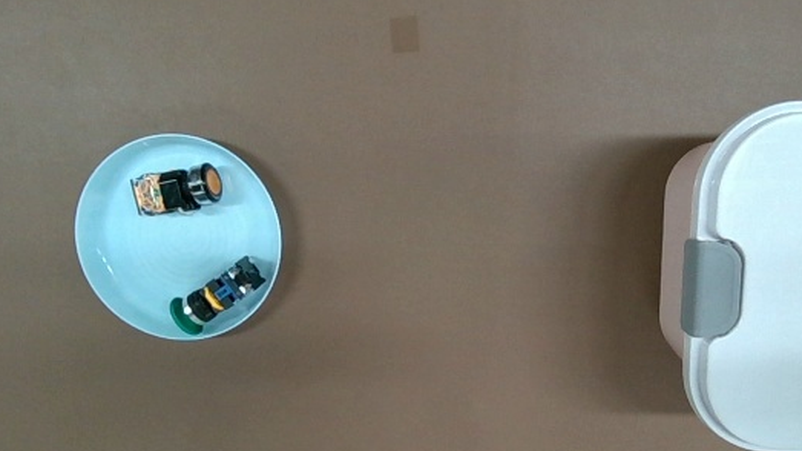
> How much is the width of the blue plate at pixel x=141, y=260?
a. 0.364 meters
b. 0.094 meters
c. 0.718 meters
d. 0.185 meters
d. 0.185 meters
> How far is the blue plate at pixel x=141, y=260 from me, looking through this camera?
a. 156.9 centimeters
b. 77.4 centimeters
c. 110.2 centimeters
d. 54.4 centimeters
d. 54.4 centimeters
